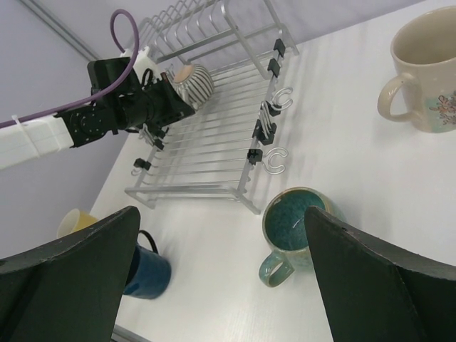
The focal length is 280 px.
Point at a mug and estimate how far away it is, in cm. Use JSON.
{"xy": [283, 231], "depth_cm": 40.2}
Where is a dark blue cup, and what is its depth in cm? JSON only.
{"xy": [149, 273], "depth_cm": 49.5}
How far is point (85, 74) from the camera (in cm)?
91.4
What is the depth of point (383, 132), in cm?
44.2
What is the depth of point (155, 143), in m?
0.687
